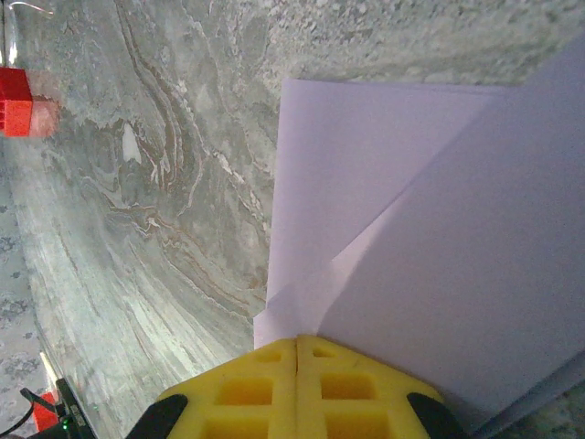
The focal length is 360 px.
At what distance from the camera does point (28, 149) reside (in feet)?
1.205

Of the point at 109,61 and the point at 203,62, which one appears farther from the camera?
the point at 109,61

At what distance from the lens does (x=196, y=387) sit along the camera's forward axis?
0.067 meters

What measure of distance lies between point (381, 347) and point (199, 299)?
0.269ft

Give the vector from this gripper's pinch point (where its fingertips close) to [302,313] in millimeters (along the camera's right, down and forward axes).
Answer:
(1, -11, 1)

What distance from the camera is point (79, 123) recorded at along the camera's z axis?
21.7cm

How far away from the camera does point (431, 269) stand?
6.6 centimetres

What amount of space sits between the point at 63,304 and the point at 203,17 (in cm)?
38.2

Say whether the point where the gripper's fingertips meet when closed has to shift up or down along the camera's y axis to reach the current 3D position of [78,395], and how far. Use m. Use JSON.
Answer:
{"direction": "down", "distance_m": 0.172}

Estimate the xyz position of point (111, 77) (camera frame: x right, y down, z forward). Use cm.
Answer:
(-8.6, -6.7, 16.6)

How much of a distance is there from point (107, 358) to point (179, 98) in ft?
0.769

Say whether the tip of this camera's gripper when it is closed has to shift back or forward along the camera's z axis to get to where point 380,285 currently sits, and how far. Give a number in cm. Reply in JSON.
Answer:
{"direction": "back", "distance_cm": 1.9}

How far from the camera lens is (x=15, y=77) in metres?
0.307

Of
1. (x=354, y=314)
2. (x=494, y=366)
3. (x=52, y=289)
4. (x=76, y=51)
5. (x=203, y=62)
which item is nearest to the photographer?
(x=494, y=366)

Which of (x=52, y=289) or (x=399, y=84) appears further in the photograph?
(x=52, y=289)

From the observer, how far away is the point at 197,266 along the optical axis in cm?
13.4

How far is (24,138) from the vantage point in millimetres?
380

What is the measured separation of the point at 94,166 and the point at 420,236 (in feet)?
0.667

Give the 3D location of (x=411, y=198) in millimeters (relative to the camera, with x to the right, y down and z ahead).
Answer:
(22, -4, 66)

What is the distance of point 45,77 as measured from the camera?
261 mm

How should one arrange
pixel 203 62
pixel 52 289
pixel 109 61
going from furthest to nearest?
pixel 52 289
pixel 109 61
pixel 203 62

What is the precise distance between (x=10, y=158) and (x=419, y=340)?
0.605 m

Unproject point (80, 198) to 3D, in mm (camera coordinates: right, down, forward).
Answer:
(-148, -15, 246)

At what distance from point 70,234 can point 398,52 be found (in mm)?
307

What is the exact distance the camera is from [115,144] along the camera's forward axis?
17.6 centimetres

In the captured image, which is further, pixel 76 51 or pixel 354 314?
pixel 76 51

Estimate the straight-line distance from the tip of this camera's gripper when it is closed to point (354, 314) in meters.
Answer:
0.023
